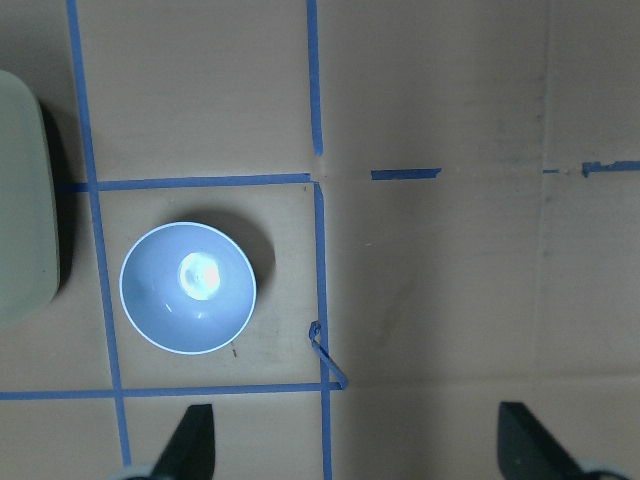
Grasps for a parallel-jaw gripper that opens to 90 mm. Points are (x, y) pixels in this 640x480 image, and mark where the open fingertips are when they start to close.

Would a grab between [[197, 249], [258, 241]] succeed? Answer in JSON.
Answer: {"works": false, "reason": "slips"}

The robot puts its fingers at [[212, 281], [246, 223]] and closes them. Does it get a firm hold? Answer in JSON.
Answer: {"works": true}

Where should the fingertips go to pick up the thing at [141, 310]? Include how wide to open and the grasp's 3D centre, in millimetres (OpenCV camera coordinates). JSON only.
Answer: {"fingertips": [[209, 361], [212, 287]], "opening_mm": 84, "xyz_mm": [-122, 93, 500]}

